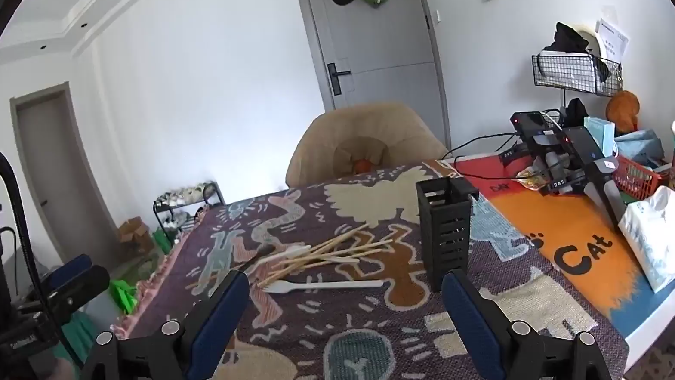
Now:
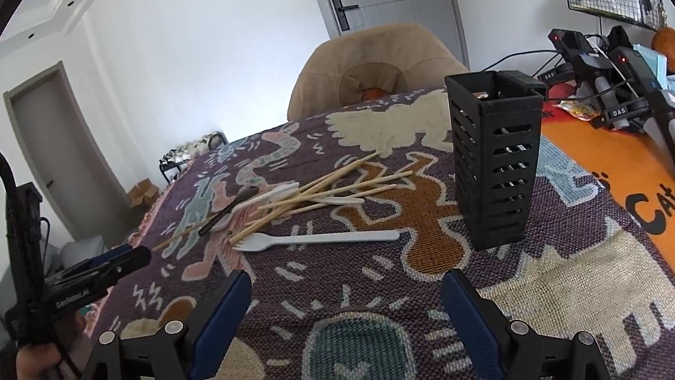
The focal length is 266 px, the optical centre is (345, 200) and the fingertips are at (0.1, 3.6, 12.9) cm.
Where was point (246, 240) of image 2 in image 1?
[272, 285]
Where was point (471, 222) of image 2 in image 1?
[429, 275]
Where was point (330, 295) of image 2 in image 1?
[338, 320]
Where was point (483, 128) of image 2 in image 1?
[433, 221]
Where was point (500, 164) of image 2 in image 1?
[445, 240]
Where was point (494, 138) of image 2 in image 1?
[440, 226]
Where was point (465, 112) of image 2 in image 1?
[425, 209]
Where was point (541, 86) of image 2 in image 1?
[475, 190]
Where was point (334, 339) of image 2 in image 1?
[343, 346]
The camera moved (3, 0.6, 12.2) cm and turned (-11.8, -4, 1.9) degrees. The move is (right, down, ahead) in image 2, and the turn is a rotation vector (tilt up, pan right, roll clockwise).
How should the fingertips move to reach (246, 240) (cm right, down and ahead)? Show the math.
In image 1: (272, 285)
Lens distortion: small
Without the rotation = (272, 285) rotated by (11.8, 4, -1.9) degrees = (296, 229)
Shift in x = 296 − 246 = 50 px
Pixels from centre = 296 − 345 = -49 px
Depth = (focal length × move right − pixels from centre × move ahead) ÷ shift = (266 × 3 − (-49) × 12.2) ÷ 50 = (798 − (-597.8)) ÷ 50 = 1395.8 ÷ 50 = 27.9 cm
Right of the camera ≈ -11.0 cm
Down from the camera ≈ 4.5 cm
Offset = (right, down, depth) − fingertips = (-11.0, 4.5, 27.9) − (0.1, 3.6, 12.9) = (-11.1, 0.9, 15.0) cm
Would the fingertips close on that exact spot? no
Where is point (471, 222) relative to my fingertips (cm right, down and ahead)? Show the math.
In image 1: (429, 275)
Lens distortion: too large to triangulate
Depth by eye ≈ 19.5 cm
Right of the camera ≈ 10.1 cm
Down from the camera ≈ 1.7 cm
Offset = (right, down, depth) − fingertips = (10.1, 1.7, 19.5) − (0.1, 3.6, 12.9) = (10.0, -1.9, 6.6) cm
Would the fingertips close on that exact spot? no
